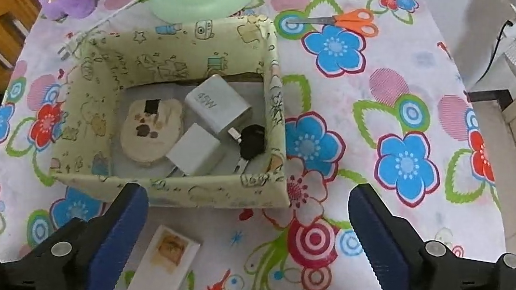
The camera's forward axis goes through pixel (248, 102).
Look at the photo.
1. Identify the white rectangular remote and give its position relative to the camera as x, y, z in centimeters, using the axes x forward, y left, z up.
(23.3, 8.2, -16.2)
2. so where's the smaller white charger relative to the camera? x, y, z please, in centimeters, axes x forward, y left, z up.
(27.8, 5.0, -4.2)
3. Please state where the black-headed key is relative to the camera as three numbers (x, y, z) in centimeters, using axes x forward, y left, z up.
(30.3, -0.6, -3.3)
